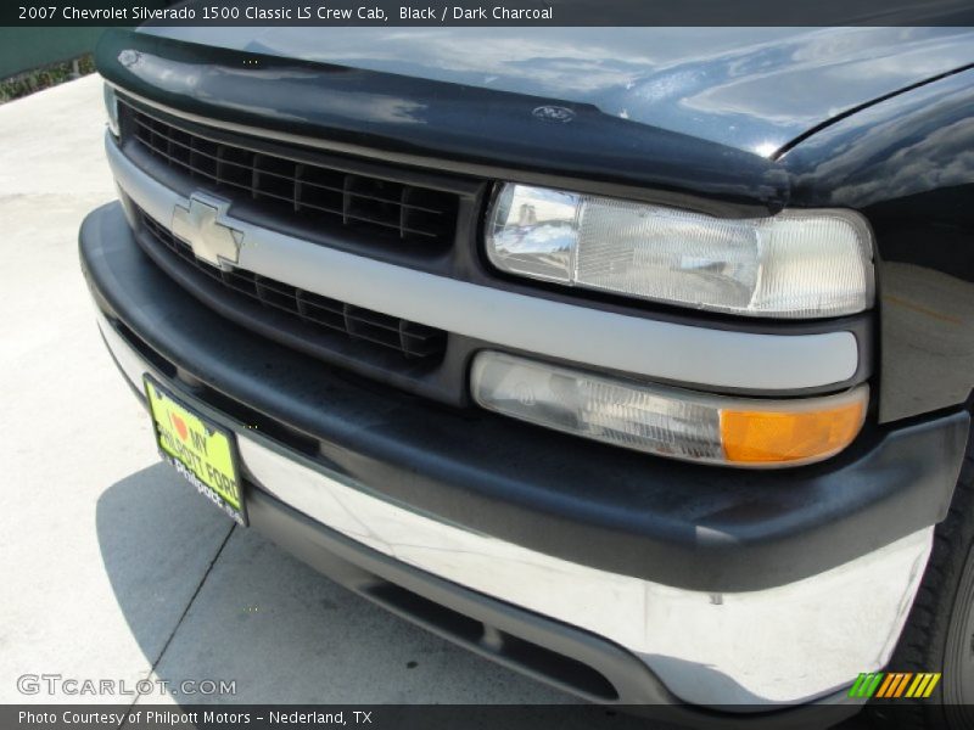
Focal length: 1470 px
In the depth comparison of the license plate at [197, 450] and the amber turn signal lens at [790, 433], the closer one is the amber turn signal lens.
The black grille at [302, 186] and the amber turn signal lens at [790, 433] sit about 0.80 m from each other.
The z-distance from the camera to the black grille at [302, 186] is 2.15 m.
